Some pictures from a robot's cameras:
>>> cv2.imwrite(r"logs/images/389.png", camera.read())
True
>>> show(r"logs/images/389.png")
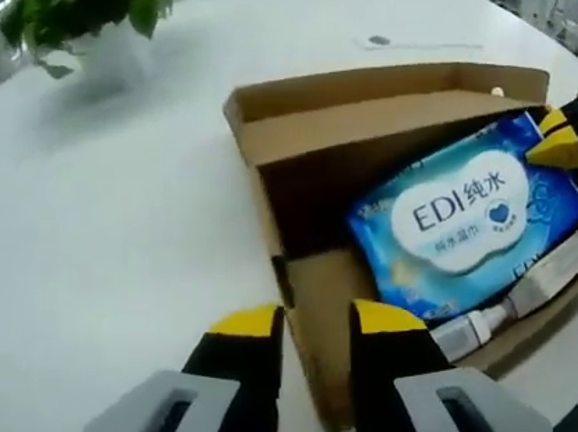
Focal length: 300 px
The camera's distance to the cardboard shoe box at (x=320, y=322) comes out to 20.5 cm.
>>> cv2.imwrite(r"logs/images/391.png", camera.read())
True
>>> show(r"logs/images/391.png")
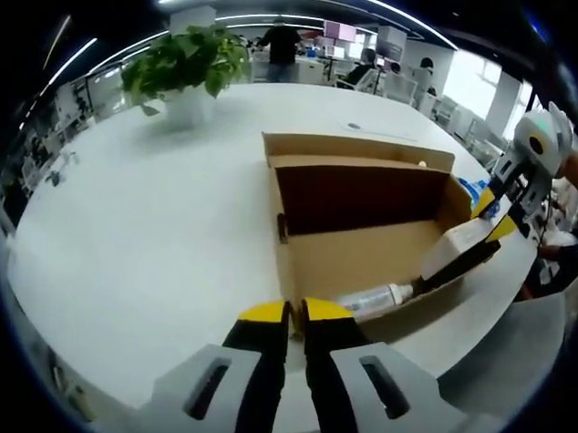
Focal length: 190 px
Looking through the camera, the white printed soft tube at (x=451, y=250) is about 13.0 cm away.
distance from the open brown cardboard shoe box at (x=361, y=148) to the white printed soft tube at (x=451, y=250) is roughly 28.1 cm
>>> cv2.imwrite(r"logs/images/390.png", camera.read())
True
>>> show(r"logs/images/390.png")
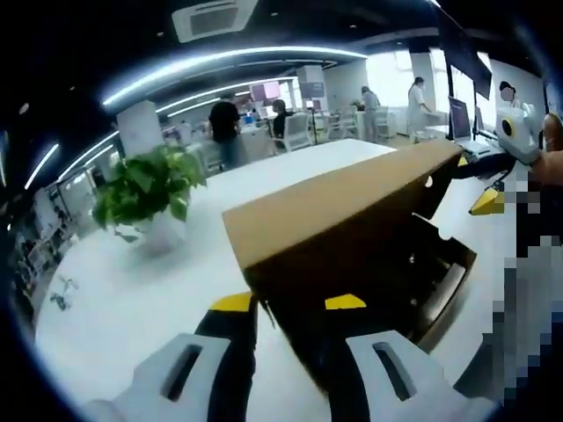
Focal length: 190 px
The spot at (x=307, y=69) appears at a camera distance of 495.1 cm.
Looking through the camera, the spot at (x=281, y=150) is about 276.2 cm away.
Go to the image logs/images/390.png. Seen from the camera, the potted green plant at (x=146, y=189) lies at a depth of 30.2 cm.
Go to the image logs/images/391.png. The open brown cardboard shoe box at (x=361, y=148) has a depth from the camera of 35.3 cm.
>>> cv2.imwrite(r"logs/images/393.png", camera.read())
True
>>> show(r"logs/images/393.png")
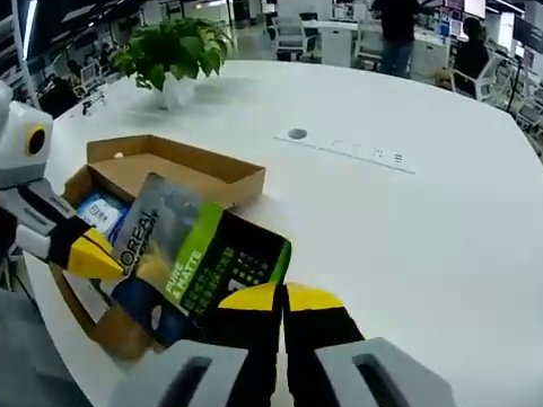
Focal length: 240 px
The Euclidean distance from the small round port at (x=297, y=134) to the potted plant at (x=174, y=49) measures 42.8 cm.
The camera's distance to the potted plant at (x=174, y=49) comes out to 51.3 cm.
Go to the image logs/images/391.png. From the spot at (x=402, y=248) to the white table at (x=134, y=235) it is 39.8 cm.
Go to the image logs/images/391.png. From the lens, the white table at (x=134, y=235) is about 22.4 cm away.
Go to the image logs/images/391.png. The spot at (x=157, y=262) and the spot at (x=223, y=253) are 9.4 cm apart.
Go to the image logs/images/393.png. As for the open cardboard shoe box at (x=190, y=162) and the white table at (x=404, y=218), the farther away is the open cardboard shoe box.
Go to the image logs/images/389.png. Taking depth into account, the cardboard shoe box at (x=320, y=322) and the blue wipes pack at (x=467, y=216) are 12.8 cm apart.
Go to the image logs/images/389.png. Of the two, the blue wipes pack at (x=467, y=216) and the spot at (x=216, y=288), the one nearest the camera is the blue wipes pack at (x=467, y=216).
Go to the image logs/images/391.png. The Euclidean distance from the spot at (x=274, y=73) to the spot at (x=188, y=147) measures 258.3 cm.
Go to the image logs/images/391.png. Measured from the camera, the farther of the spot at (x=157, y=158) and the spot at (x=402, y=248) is the spot at (x=157, y=158).
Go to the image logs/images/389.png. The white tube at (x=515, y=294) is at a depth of 15.8 cm.
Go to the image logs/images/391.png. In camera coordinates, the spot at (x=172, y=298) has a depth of 17.7 cm.
